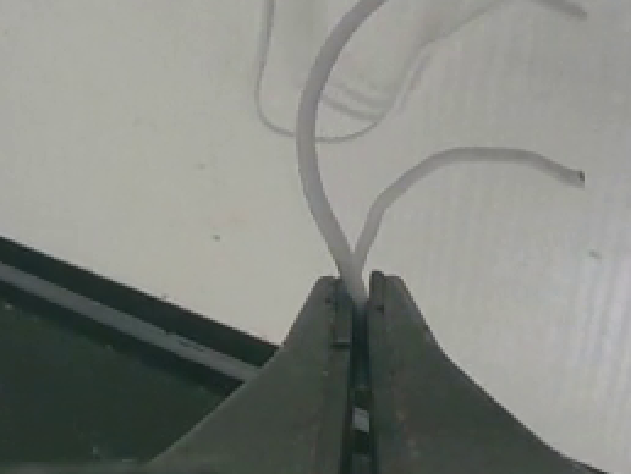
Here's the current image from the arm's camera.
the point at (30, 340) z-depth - 43.0 cm
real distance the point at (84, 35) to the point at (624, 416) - 21.1 cm
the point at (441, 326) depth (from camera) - 30.8 cm
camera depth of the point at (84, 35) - 31.6 cm
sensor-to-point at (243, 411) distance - 9.4 cm
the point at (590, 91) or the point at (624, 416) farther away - the point at (624, 416)
